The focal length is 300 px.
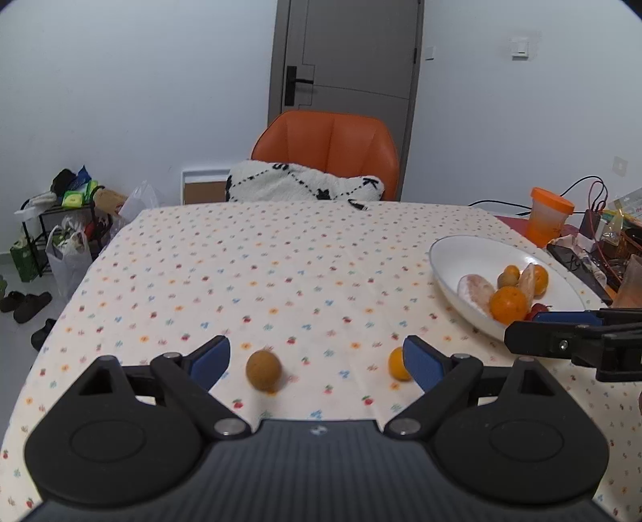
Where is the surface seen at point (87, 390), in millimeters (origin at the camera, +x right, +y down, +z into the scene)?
(-70, 37, 65)

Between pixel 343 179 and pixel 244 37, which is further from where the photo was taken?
pixel 244 37

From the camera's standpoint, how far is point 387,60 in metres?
1.43

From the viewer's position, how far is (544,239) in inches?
18.37

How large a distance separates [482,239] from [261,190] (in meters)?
0.64

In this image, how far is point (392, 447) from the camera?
0.05 metres

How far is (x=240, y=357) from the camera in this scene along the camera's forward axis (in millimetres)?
218

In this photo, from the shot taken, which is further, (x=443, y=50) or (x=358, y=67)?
(x=358, y=67)

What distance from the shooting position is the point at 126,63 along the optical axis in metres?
1.10

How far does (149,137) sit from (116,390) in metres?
1.77

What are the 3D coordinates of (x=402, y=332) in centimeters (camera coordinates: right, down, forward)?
(7.5, 5.8, 25.7)

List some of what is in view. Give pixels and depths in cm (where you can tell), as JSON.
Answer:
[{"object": "orange chair", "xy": [326, 151], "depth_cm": 95.6}, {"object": "orange-lidded cup", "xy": [547, 217], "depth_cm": 44.7}, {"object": "small orange", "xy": [399, 364]}, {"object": "brown kiwi", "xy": [263, 370], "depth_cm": 18.5}, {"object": "plate", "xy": [453, 253], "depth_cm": 34.3}]

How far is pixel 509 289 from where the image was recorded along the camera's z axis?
0.25 metres

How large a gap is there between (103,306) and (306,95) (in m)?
1.59

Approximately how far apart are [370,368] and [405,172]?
5.994 ft

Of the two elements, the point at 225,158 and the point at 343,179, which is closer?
the point at 343,179

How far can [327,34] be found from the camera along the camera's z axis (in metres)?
1.29

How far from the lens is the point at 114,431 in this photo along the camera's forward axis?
0.05 metres
